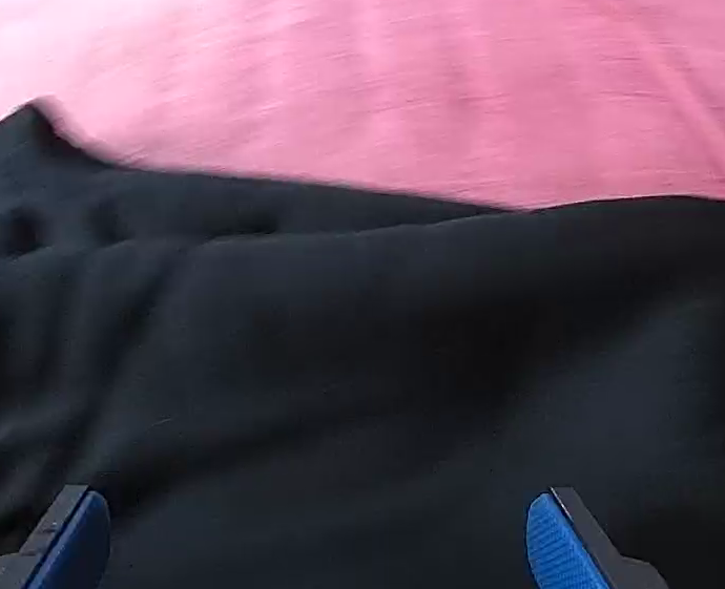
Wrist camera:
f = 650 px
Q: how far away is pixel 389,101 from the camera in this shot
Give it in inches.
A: 11
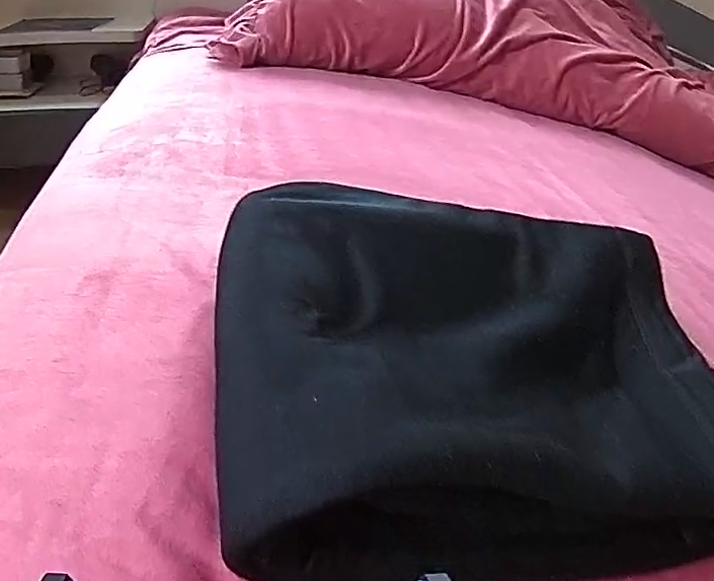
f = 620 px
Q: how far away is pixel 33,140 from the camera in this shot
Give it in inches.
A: 56
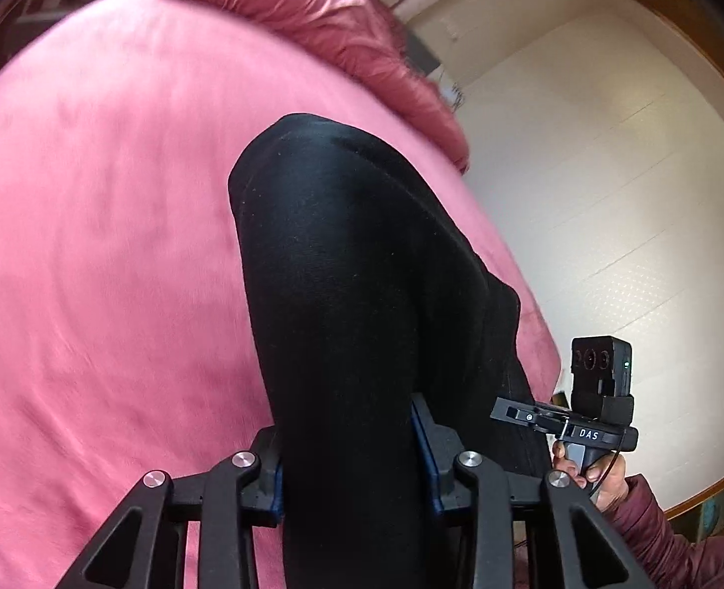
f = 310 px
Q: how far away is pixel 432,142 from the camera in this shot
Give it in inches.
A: 55
